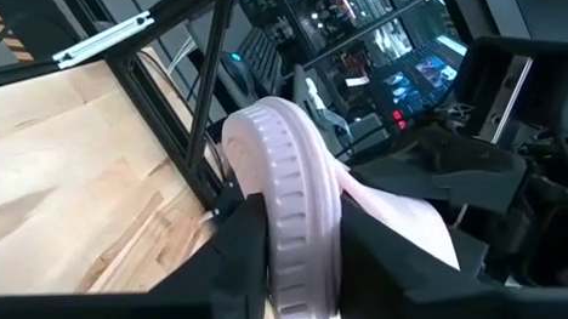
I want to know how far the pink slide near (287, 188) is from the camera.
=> 9.3 centimeters
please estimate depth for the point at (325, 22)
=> 358.9 centimeters
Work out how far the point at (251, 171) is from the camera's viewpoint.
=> 10.5 centimeters
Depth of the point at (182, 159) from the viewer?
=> 66.3 centimeters
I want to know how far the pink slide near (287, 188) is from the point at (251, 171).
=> 1.6 centimeters
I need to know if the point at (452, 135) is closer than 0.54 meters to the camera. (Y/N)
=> Y
